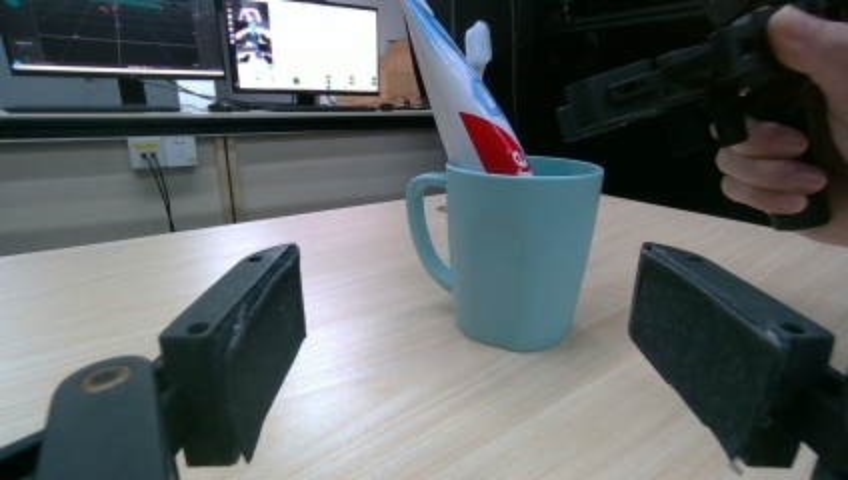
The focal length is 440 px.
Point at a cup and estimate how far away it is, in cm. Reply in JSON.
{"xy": [523, 217], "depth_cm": 22.3}
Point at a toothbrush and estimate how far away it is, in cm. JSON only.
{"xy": [481, 33], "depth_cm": 29.9}
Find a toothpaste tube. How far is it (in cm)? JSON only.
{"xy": [481, 145], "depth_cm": 23.9}
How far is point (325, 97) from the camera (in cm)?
183.5
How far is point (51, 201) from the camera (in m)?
1.124
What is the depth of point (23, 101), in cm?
191.3
